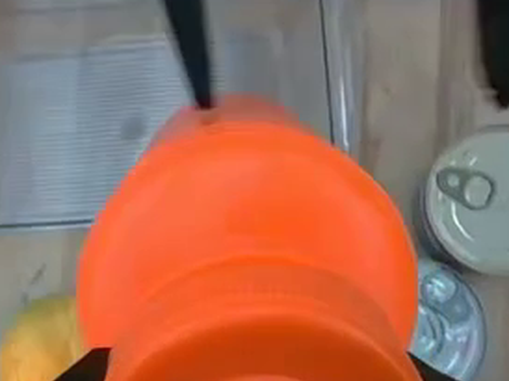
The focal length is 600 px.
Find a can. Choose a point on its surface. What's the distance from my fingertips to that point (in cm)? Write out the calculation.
Where the fingertips would meet: at (255, 373), depth ≈ 11.0 cm
Can: at (502, 190), depth ≈ 33.8 cm
Ahead = object depth - fingertip depth = 33.8 - 11.0 = 22.8 cm
Right of the fingertips ≈ 16.0 cm
Down from the fingertips ≈ -6.3 cm
Distance = √(ahead² + right² + down²) = √(22.8² + 16.0² + (-6.3)²) = 28.6 cm
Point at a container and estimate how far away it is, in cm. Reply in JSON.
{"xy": [28, 86], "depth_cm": 41.0}
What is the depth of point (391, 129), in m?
0.39
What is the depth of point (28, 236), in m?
0.40
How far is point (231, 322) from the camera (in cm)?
7.8
